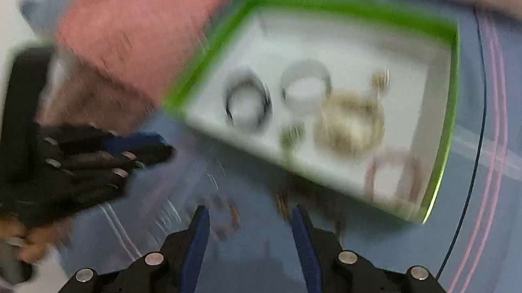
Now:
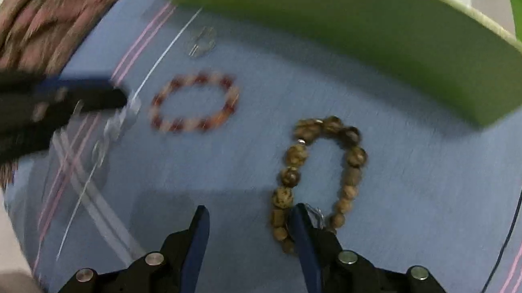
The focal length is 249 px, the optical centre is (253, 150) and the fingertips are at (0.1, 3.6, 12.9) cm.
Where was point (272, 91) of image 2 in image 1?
[263, 214]
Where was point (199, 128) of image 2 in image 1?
[218, 235]
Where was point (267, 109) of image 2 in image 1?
[258, 225]
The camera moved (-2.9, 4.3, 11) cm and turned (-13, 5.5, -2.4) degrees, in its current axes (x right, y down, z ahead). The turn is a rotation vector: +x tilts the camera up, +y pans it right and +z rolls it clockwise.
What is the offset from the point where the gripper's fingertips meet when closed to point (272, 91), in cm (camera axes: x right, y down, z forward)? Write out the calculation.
Same point in image 1: (263, 214)
Lens distortion: small
Without the rotation = (263, 214) rotated by (13, -5.5, 2.4) degrees = (238, 156)
Parallax in y = 156 - 91 = 65 px
Pixels from centre = 156 - 150 = 6 px
Depth = (focal length * move down - pixels from centre * move ahead) / parallax = (249 * 4.3 - 6 * 11) / 65 = (1070.7 - 66) / 65 = 1004.7 / 65 = 15.5 cm
Right of the camera = (x - centre x) * depth / focal length = (272 - 253) * 15.5 / 249 = 1.2 cm
Down from the camera = (y - centre y) * depth / focal length = (91 - 150) * 15.5 / 249 = -3.7 cm
From the fingertips = (right, down, depth) - fingertips = (1.2, -3.7, 15.5) - (0.1, 3.6, 12.9) = (1.1, -7.3, 2.6) cm
Is that point where the fingertips would close? no
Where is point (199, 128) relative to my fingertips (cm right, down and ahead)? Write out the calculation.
Same point in image 1: (218, 235)
Lens distortion: too large to triangulate
Depth by eye ≈ 15.6 cm
Right of the camera = (x - centre x) * depth / focal length = (199 - 253) * 15.6 / 249 = -3.4 cm
Down from the camera = (y - centre y) * depth / focal length = (128 - 150) * 15.6 / 249 = -1.4 cm
From the fingertips = (right, down, depth) - fingertips = (-3.4, -1.4, 15.6) - (0.1, 3.6, 12.9) = (-3.5, -5.0, 2.7) cm
Is that point where the fingertips would close? no
